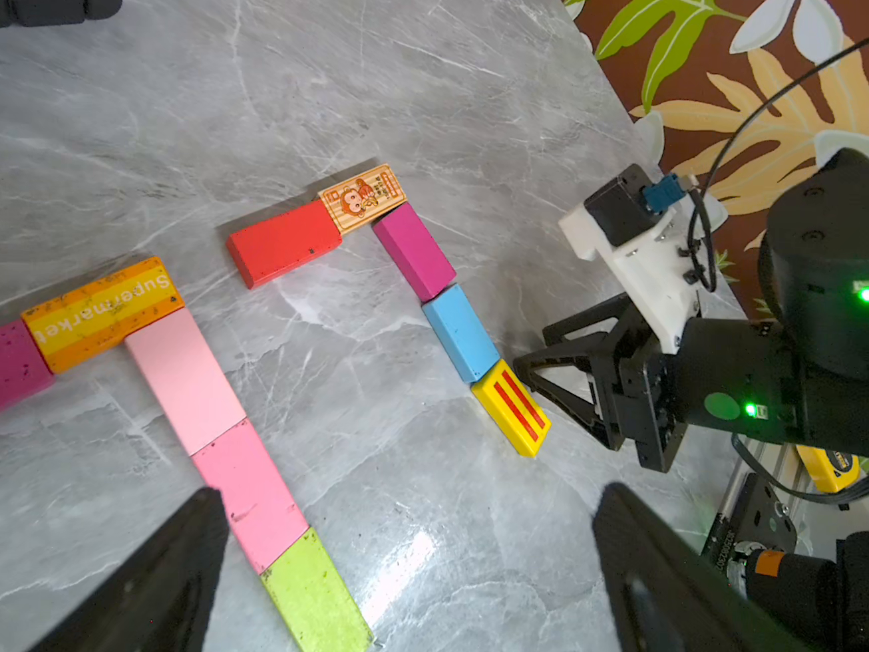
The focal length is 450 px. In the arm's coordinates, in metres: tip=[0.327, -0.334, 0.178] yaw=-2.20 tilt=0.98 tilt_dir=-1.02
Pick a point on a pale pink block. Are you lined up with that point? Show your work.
Pale pink block: pixel (237, 468)
Spot straight below the gripper: (255, 488)
Error right in the image ≈ -0.009 m
Error up in the image ≈ 0.009 m
Image right, in the arm's axes = (cos(yaw), sin(yaw)) = (cos(-2.20), sin(-2.20)) = (-0.589, -0.808)
Image up, in the arm's axes = (-sin(yaw), cos(yaw)) = (0.808, -0.589)
Move = error right × image right + error up × image up = -0.009 × (-0.589, -0.808) + 0.009 × (0.808, -0.589) = (0.013, 0.002) m
New position = tip + move = (0.327, -0.334) + (0.013, 0.002) = (0.340, -0.332) m
Length of the move = √(0.013² + 0.002²) = 0.013 m
Lined up (within 0.02 m)? 0.013 < 0.02, so yes
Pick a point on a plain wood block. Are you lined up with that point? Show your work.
Plain wood block: pixel (170, 352)
Spot straight below the gripper: (255, 488)
Error right in the image ≈ -0.046 m
Error up in the image ≈ 0.057 m
Image right, in the arm's axes = (cos(yaw), sin(yaw)) = (cos(-2.20), sin(-2.20)) = (-0.589, -0.808)
Image up, in the arm's axes = (-sin(yaw), cos(yaw)) = (0.808, -0.589)
Move = error right × image right + error up × image up = -0.046 × (-0.589, -0.808) + 0.057 × (0.808, -0.589) = (0.073, 0.004) m
New position = tip + move = (0.327, -0.334) + (0.073, 0.004) = (0.400, -0.330) m
Length of the move = √(0.073² + 0.004²) = 0.073 m
Lined up (within 0.02 m)? 0.073 ≥ 0.02, so no
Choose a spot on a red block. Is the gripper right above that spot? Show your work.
Red block: pixel (299, 235)
Spot straight below the gripper: (255, 488)
Error right in the image ≈ 0.009 m
Error up in the image ≈ 0.127 m
Image right, in the arm's axes = (cos(yaw), sin(yaw)) = (cos(-2.20), sin(-2.20)) = (-0.589, -0.808)
Image up, in the arm's axes = (-sin(yaw), cos(yaw)) = (0.808, -0.589)
Move = error right × image right + error up × image up = 0.009 × (-0.589, -0.808) + 0.127 × (0.808, -0.589) = (0.097, -0.082) m
New position = tip + move = (0.327, -0.334) + (0.097, -0.082) = (0.424, -0.416) m
Length of the move = √(0.097² + (-0.082)²) = 0.127 m
Lined up (within 0.02 m)? 0.127 ≥ 0.02, so no
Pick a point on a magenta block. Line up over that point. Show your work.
Magenta block: pixel (401, 229)
Spot straight below the gripper: (255, 488)
Error right in the image ≈ 0.077 m
Error up in the image ≈ 0.146 m
Image right, in the arm's axes = (cos(yaw), sin(yaw)) = (cos(-2.20), sin(-2.20)) = (-0.589, -0.808)
Image up, in the arm's axes = (-sin(yaw), cos(yaw)) = (0.808, -0.589)
Move = error right × image right + error up × image up = 0.077 × (-0.589, -0.808) + 0.146 × (0.808, -0.589) = (0.073, -0.148) m
New position = tip + move = (0.327, -0.334) + (0.073, -0.148) = (0.400, -0.482) m
Length of the move = √(0.073² + (-0.148)²) = 0.165 m
Already lined up (within 0.02 m)? 0.165 ≥ 0.02, so no
